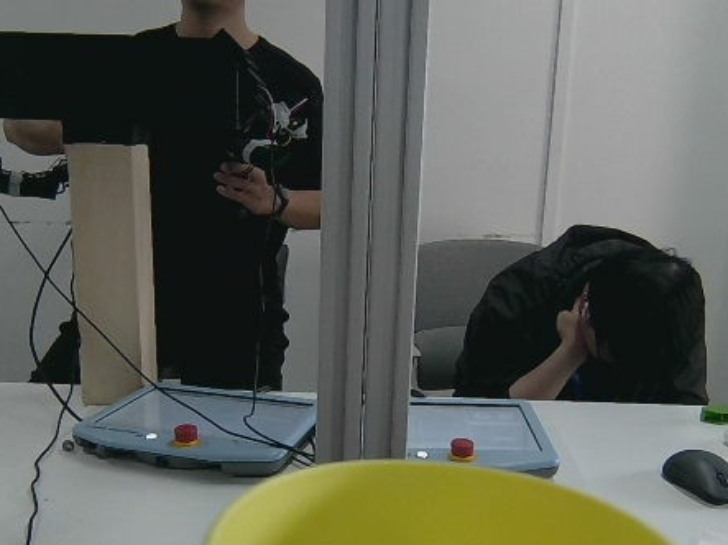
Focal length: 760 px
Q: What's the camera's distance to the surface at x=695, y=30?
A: 2.29 m
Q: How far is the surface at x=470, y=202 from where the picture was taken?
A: 2.39 m
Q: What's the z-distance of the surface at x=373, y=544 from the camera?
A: 0.14 m
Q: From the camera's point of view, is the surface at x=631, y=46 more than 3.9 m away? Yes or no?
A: no
